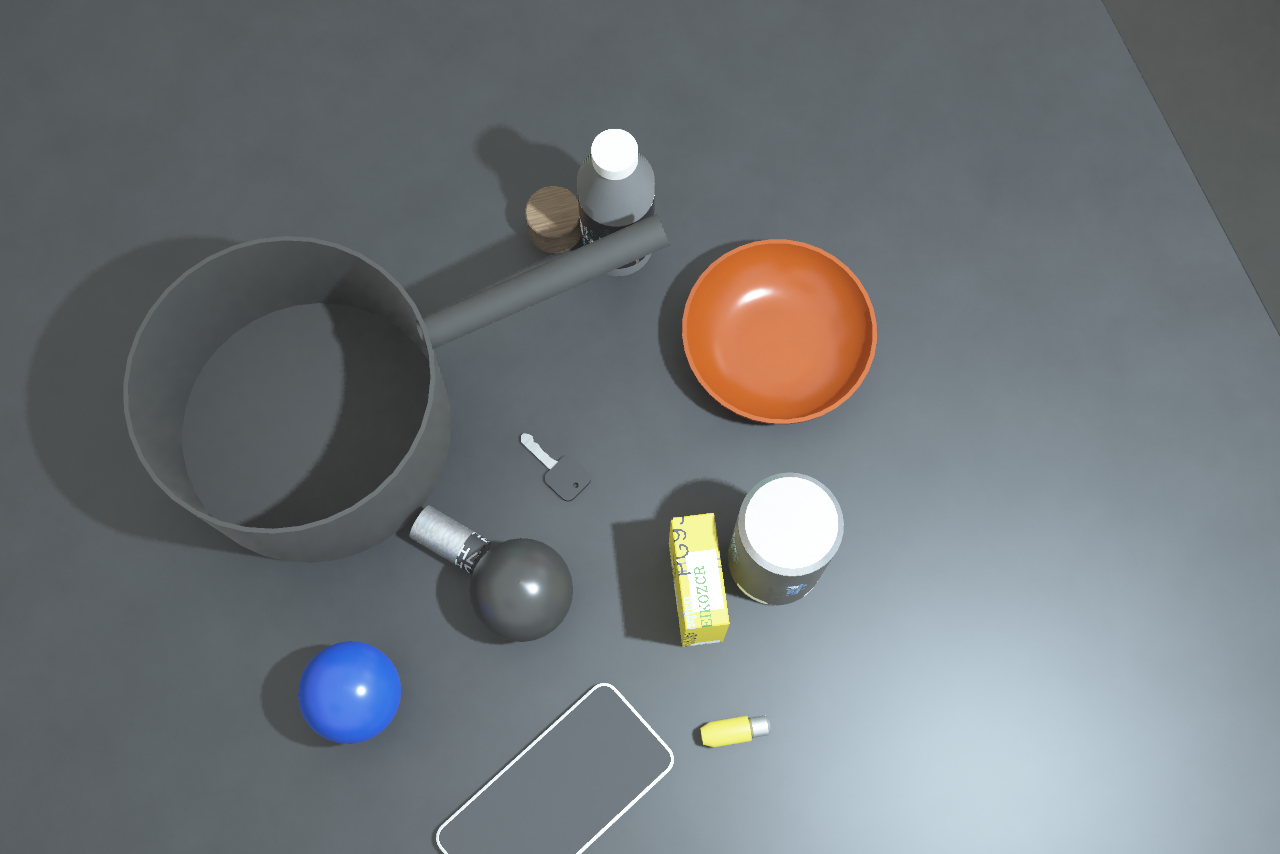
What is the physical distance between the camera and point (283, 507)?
108.0 cm

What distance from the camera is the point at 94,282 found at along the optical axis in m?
1.13

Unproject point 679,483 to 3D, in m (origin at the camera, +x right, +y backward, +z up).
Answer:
(0.028, -1.089, -0.040)

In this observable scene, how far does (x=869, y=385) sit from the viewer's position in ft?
3.64

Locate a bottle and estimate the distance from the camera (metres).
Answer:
(614, 190), 1.009 metres

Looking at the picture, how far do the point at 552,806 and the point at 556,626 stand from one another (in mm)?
119

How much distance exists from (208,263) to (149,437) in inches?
4.76

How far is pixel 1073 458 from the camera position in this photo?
3.590 ft

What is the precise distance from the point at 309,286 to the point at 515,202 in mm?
167

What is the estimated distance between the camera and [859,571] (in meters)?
1.07

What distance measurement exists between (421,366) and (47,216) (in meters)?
0.31

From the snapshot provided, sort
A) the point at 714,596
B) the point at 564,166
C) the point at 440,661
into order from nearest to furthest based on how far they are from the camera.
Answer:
the point at 714,596
the point at 440,661
the point at 564,166

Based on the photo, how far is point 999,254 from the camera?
44.74 inches

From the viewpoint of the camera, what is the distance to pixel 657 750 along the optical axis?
1.03m

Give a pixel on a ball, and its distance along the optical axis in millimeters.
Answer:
(349, 692), 984 millimeters

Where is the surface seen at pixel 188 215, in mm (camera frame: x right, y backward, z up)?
(-335, -1144, 157)

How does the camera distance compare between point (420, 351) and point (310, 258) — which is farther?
point (420, 351)

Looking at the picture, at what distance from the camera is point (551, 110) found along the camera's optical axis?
1.17m
